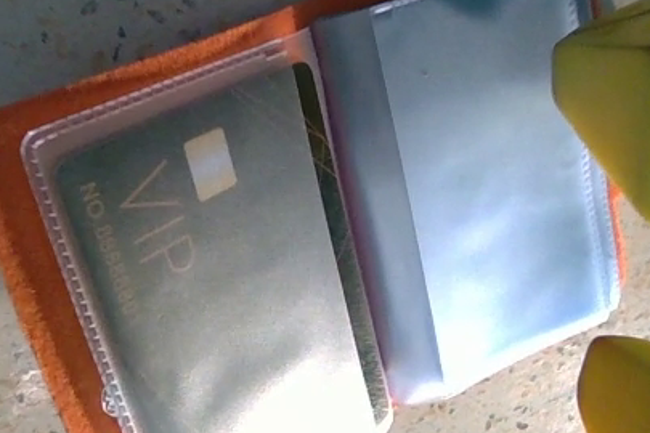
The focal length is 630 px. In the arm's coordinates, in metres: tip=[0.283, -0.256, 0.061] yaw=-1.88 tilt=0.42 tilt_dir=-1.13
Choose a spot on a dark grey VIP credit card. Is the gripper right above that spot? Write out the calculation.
Dark grey VIP credit card: pixel (204, 212)
Spot straight below the gripper: (228, 299)
Offset right in the image ≈ -0.004 m
Offset up in the image ≈ 0.016 m
Image right, in the arm's axes = (cos(yaw), sin(yaw)) = (cos(-1.88), sin(-1.88)) = (-0.304, -0.953)
Image up, in the arm's axes = (-sin(yaw), cos(yaw)) = (0.953, -0.304)
Move = offset right × image right + offset up × image up = -0.004 × (-0.304, -0.953) + 0.016 × (0.953, -0.304) = (0.016, -0.001) m
Goal = tip + move = (0.283, -0.256) + (0.016, -0.001) = (0.299, -0.257) m
Distance to move = √(0.016² + (-0.001)²) = 0.016 m
Lined up (within 0.02 m)? 0.016 < 0.02, so yes
